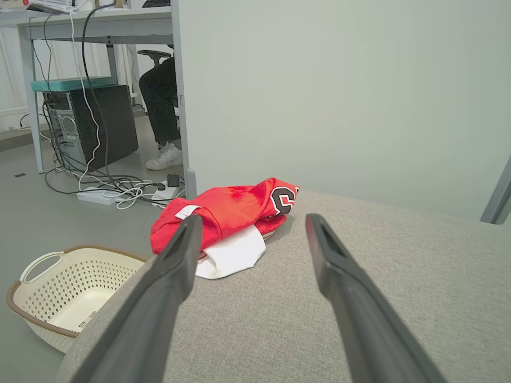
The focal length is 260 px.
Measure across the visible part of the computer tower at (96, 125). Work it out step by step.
Physical size ≈ 51.3 cm
Edges: (51, 133), (134, 119)
Size in pixels = √((134 − 51)² + (133 − 119)²) = 84 px
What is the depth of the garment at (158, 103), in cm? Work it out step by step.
Physical size ≈ 44.2 cm
Edges: (156, 66), (162, 144)
Size in pixels = √((162 − 156)² + (144 − 66)²) = 78 px
Distance = focal length × physical size ÷ size in pixels = 260 × 44.2 ÷ 78 = 147.3 cm
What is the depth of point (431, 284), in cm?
31.1
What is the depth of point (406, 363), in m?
0.052
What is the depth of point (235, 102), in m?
0.839
